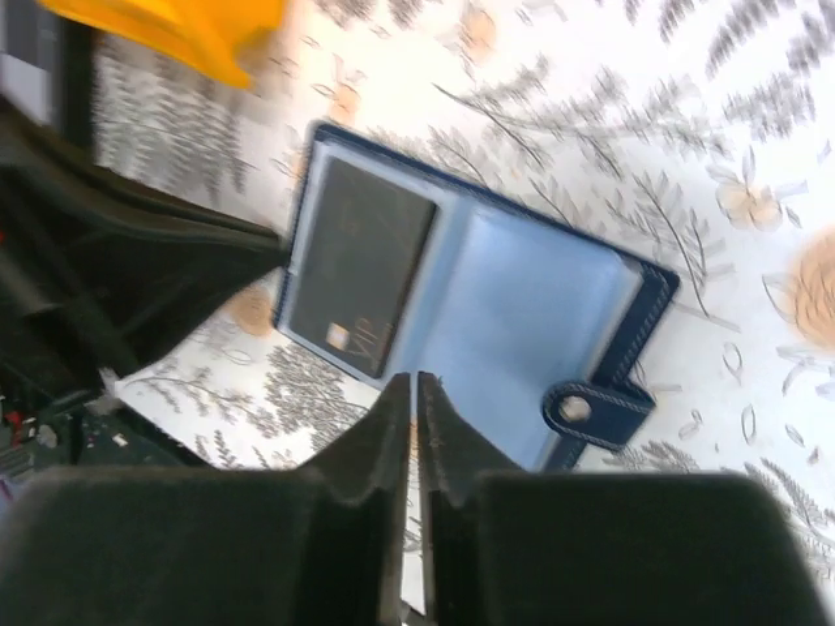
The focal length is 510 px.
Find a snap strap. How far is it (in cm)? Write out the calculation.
Location: (595, 408)
Edges: (550, 389), (642, 423)
Apparent size = sqrt((642 - 550)^2 + (423 - 389)^2) = 98 px
True size ≈ 3.6 cm
Distance from the camera = focal length * true size / apparent size = 510 * 3.6 / 98 = 18.7 cm
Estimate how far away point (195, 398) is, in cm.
30.6
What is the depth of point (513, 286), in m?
0.19
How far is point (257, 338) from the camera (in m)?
0.27
